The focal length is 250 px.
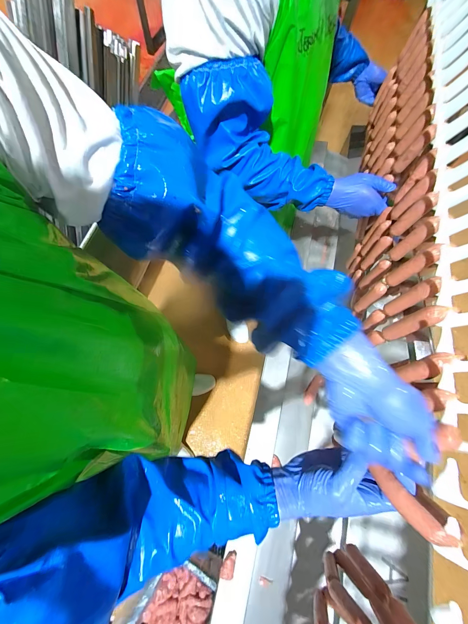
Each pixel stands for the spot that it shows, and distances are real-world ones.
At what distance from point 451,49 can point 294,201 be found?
0.386 meters

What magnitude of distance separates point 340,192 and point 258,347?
39.7 cm

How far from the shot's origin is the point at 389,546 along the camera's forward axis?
22.94 inches

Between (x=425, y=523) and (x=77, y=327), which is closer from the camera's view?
(x=77, y=327)

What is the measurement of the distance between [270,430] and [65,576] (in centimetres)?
55.5

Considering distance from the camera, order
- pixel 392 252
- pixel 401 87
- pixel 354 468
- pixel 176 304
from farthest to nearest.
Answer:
pixel 176 304
pixel 401 87
pixel 392 252
pixel 354 468

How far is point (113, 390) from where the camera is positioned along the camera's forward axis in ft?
0.882

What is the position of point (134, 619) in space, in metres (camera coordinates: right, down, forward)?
(-0.266, 0.818, 0.675)

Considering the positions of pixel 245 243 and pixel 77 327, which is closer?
pixel 77 327

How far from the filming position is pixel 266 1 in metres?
0.337

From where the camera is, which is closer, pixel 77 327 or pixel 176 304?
pixel 77 327

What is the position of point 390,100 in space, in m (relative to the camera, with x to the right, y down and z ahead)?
(0.383, -0.519, 0.621)

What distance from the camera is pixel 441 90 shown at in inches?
18.36

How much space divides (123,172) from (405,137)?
0.573 meters

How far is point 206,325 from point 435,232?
1.162m

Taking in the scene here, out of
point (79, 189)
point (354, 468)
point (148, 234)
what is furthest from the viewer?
point (354, 468)

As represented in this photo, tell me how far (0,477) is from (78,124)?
0.243 meters

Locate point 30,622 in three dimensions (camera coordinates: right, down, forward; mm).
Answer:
(-143, 219, 179)

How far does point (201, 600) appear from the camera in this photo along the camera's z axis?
32.05 inches

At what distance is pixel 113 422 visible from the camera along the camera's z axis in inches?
10.38

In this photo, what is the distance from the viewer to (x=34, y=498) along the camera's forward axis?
21.9 cm

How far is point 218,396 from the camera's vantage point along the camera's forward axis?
1.347 m

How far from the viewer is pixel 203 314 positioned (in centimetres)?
142.3
